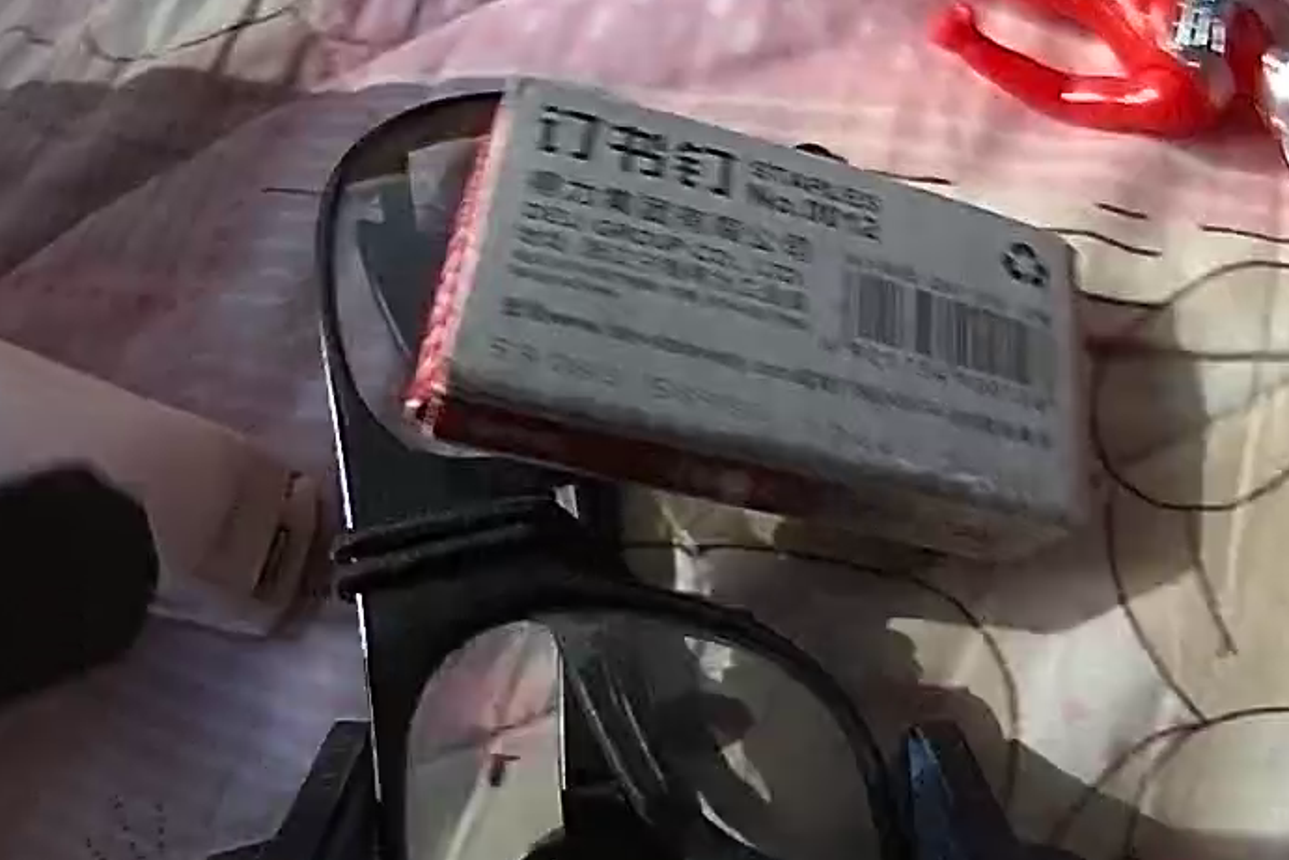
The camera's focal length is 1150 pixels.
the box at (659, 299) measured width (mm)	38
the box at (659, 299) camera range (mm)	109
